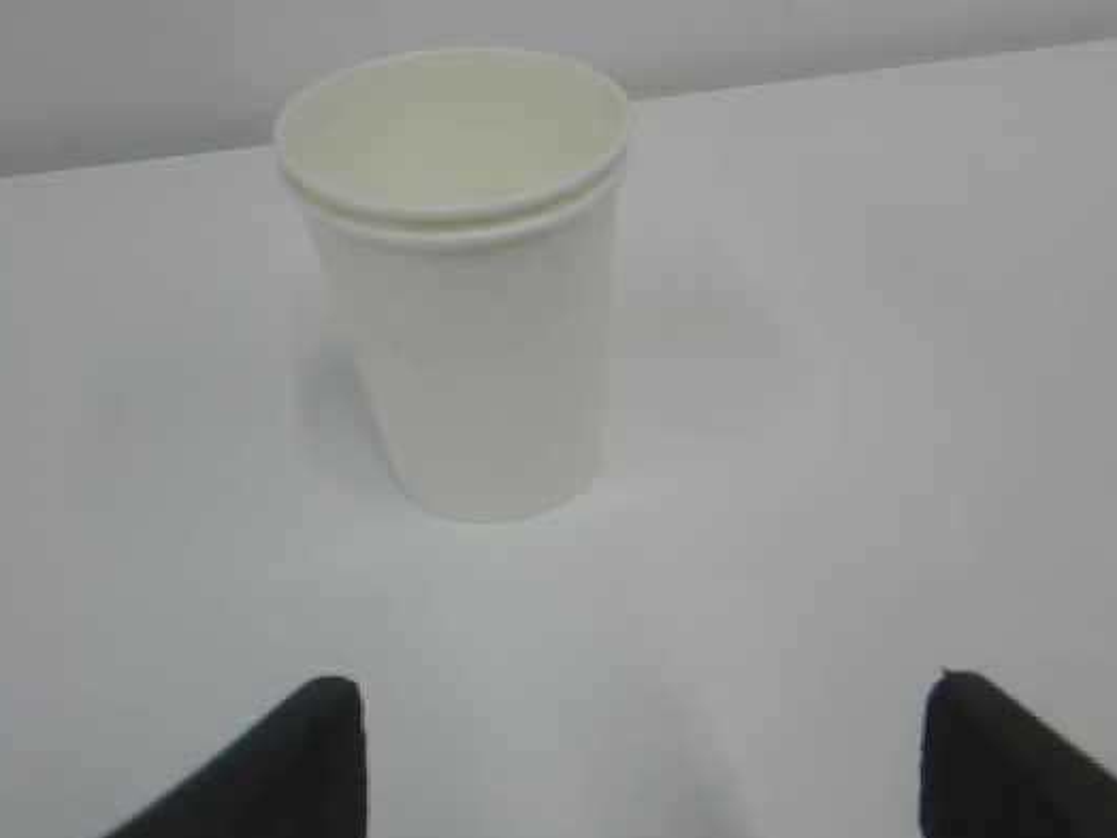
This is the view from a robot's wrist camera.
For the cup, the width is 0.058 meters.
The cup sits 0.193 meters from the camera.
The estimated length of the cup is 0.101 meters.
